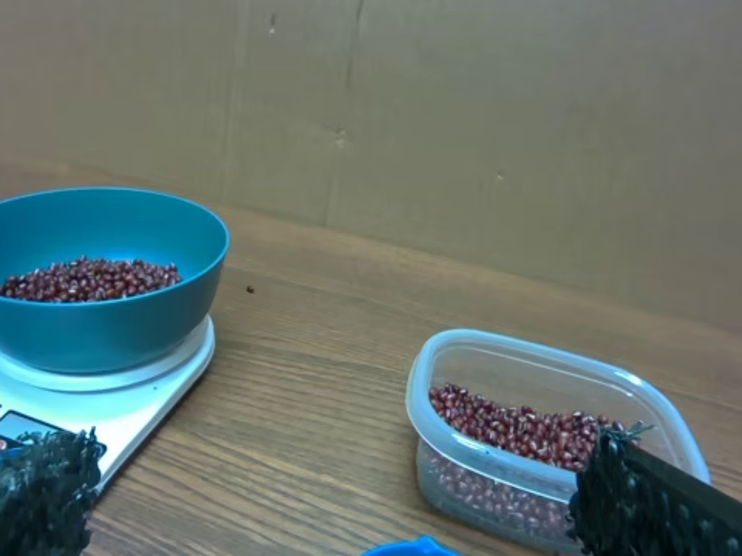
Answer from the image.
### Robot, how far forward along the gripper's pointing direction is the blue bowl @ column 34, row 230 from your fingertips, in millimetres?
267

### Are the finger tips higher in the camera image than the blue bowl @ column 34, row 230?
no

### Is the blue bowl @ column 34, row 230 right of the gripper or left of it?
left

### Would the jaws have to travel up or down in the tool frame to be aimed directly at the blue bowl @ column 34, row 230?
down

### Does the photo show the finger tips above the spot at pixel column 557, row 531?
yes

